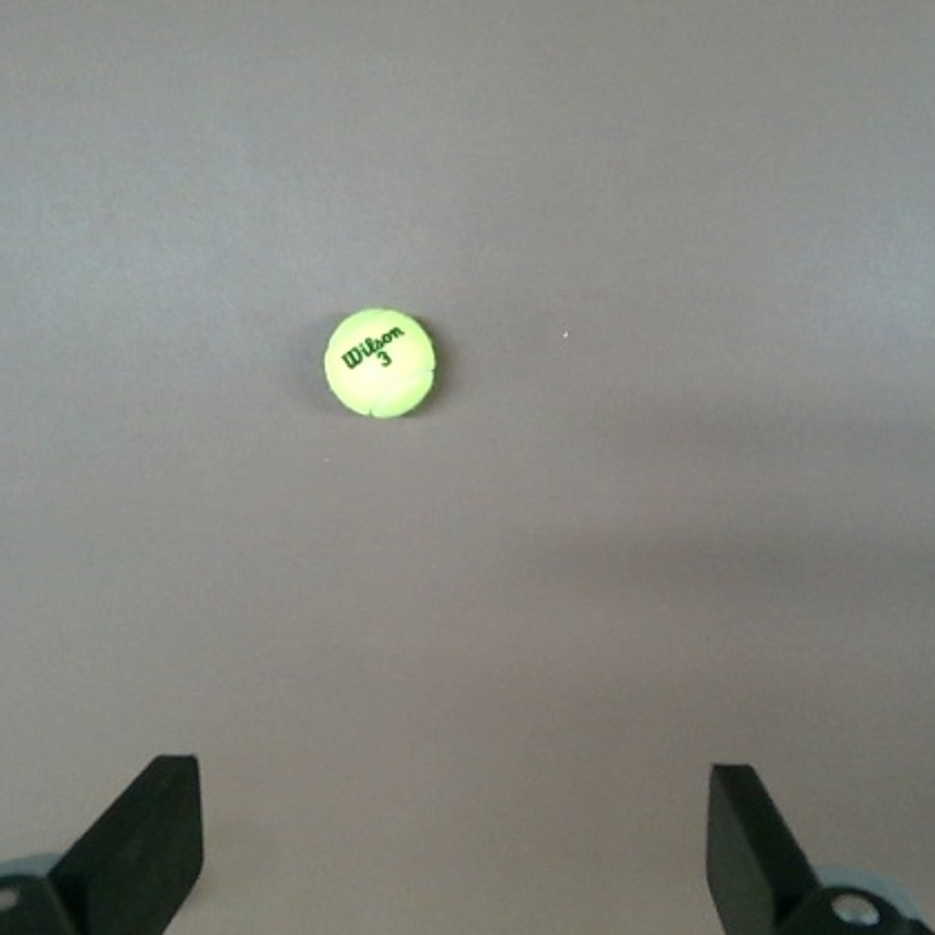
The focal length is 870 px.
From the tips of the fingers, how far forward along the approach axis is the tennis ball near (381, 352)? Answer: It's 14.6 inches.
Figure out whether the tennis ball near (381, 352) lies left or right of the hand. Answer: Left, as far as I can tell.
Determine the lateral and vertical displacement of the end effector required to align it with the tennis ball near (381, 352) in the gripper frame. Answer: It's 2.7 inches to the left and 4.4 inches up in the gripper's frame.
